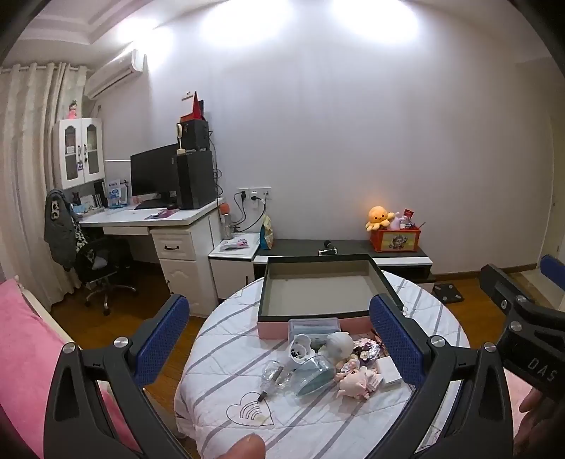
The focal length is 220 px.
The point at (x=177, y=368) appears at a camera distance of 959 millimeters.
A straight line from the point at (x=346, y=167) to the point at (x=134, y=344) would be 1533 millimeters long.
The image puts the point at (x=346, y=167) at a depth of 1410 millimeters.
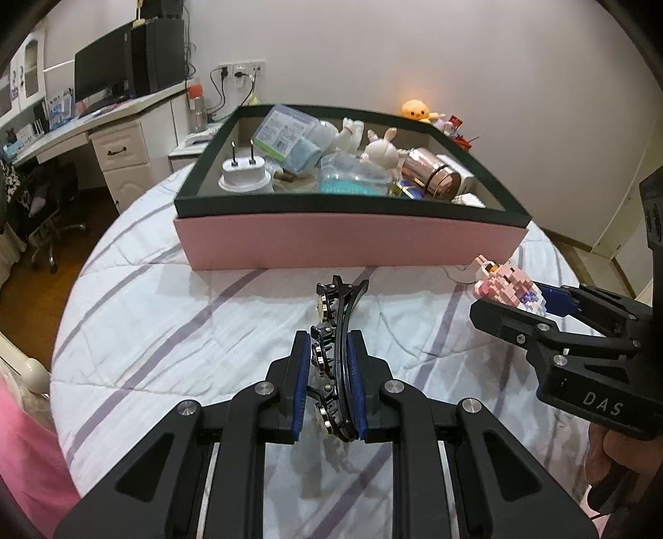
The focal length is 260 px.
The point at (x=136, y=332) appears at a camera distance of 126 millimeters.
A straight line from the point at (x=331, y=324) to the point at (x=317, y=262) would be 59 millimeters long.
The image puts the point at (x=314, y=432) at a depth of 108 millimeters.
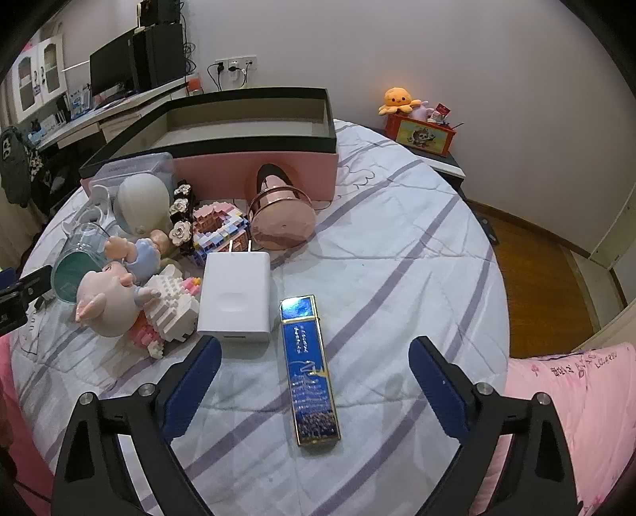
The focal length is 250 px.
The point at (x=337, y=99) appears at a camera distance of 1075 millimeters.
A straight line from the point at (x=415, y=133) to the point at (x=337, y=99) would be 456 millimeters long.
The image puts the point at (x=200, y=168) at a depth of 178 millimeters.
